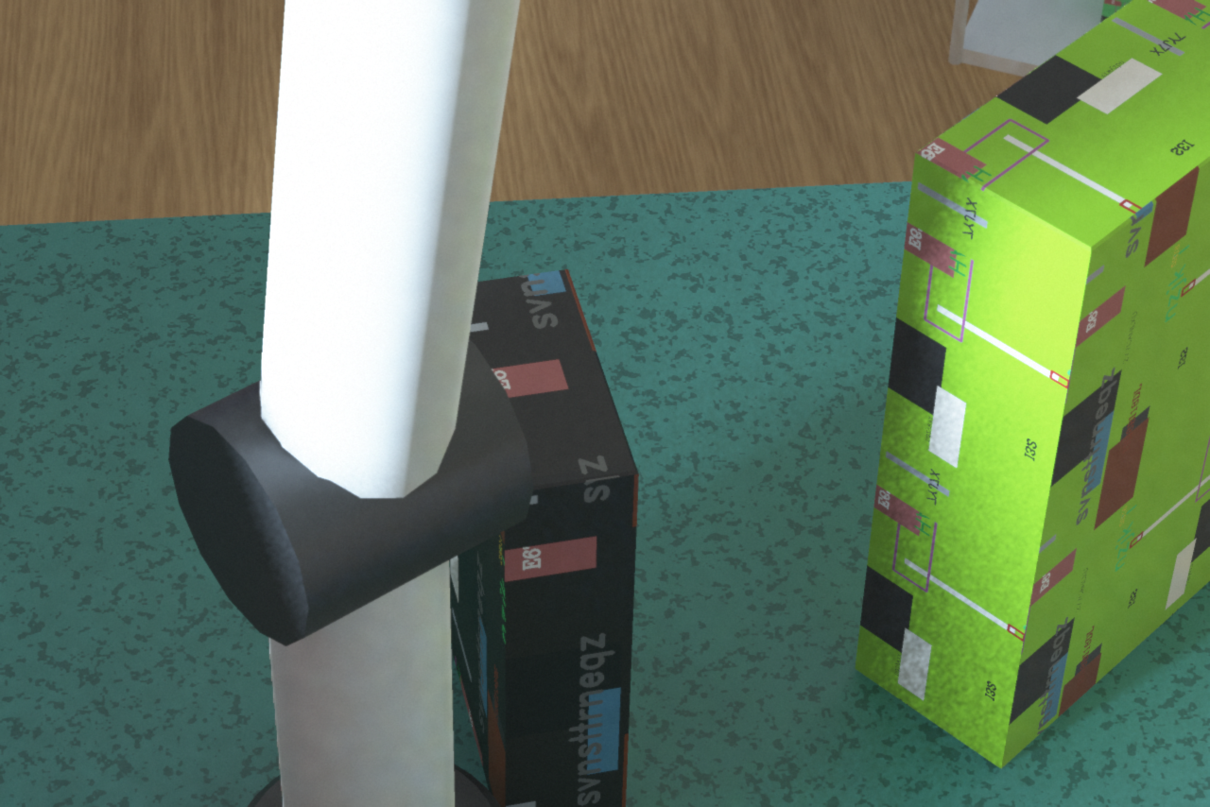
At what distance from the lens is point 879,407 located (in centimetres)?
108.2

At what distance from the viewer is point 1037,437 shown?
86.2 centimetres

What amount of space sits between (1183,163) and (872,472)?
250 millimetres

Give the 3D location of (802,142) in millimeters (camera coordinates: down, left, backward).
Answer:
(-238, -179, -2696)

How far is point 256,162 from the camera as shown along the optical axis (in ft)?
8.724

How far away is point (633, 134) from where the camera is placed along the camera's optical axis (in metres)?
2.699

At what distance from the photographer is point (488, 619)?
889 mm

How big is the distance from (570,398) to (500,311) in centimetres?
4.2

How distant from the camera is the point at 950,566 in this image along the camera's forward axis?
0.923m

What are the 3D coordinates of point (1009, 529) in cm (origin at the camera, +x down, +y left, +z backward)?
(3.8, -12.2, -89.3)

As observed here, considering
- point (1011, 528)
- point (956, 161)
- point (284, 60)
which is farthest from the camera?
point (1011, 528)

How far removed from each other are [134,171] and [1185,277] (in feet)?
6.174

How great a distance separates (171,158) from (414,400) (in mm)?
1984

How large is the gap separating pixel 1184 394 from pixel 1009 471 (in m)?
0.072

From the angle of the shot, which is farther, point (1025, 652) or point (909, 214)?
point (1025, 652)

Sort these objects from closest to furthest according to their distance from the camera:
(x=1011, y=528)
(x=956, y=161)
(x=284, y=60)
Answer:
(x=284, y=60)
(x=956, y=161)
(x=1011, y=528)

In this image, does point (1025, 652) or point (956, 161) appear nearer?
point (956, 161)

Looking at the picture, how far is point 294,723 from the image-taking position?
0.821m

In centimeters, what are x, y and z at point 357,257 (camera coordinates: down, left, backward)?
(-3.3, 5.6, -67.4)

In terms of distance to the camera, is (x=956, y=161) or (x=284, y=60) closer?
(x=284, y=60)

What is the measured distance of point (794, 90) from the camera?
2752 millimetres

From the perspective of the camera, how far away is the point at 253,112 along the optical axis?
271.1cm

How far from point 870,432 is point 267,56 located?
1783 millimetres
